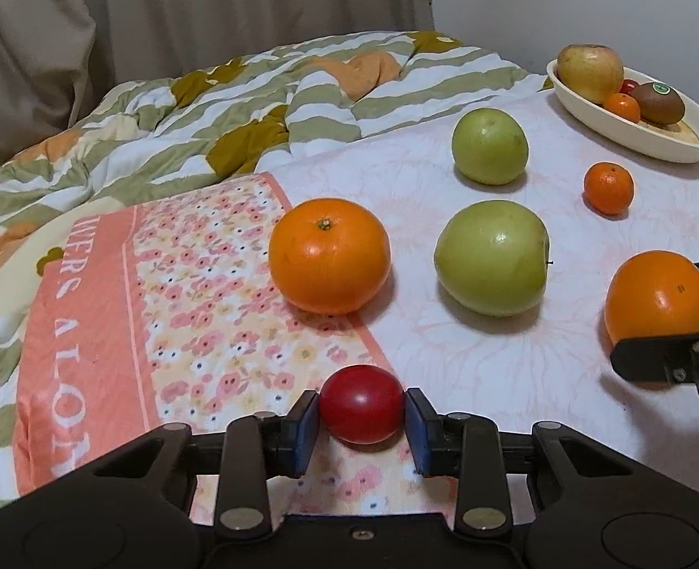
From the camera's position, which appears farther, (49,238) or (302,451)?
(49,238)

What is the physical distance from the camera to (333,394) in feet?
0.468

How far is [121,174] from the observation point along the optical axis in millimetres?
693

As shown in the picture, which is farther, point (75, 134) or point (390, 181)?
point (75, 134)

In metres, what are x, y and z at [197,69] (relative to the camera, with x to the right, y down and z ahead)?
(-0.513, -0.724, 1.180)

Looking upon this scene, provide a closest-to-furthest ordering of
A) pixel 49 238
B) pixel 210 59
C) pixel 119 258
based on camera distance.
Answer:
pixel 119 258
pixel 49 238
pixel 210 59

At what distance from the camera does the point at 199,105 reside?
2.748 feet

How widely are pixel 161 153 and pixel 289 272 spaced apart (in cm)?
65.6

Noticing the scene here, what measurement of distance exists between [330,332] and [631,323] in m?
0.139

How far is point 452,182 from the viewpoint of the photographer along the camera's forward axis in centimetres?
26.7

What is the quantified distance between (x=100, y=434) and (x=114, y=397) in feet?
0.069

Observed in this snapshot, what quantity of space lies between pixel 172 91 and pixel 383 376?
1.055 meters

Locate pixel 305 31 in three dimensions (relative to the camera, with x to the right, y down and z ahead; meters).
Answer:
(-0.162, -0.894, 1.252)

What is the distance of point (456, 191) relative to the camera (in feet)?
0.853

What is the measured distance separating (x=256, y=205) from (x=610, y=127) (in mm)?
292

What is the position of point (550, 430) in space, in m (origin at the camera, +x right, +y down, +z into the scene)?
(0.052, 0.038, 0.094)

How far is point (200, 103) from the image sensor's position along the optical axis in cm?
87.7

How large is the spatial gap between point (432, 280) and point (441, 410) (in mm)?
73

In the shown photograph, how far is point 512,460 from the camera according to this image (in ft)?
0.310

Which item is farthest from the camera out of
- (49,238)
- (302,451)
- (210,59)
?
(210,59)

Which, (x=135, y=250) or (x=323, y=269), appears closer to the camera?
(x=323, y=269)

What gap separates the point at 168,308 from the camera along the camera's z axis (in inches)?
8.55

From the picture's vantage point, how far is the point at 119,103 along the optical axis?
92.5 centimetres
